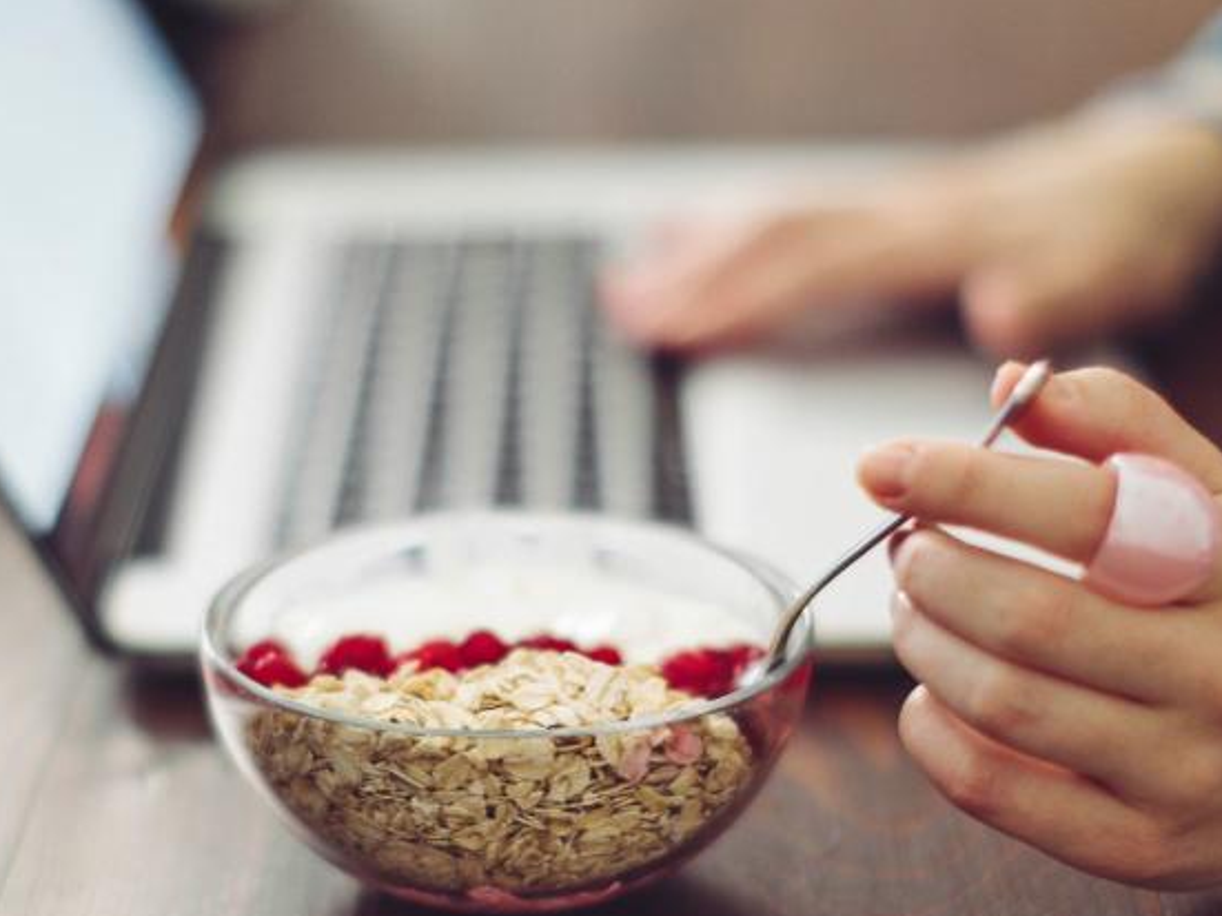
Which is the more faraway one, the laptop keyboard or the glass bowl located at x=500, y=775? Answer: laptop keyboard
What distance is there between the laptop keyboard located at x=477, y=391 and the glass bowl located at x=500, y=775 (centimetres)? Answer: 33.7
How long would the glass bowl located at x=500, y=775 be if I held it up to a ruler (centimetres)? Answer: 12.7
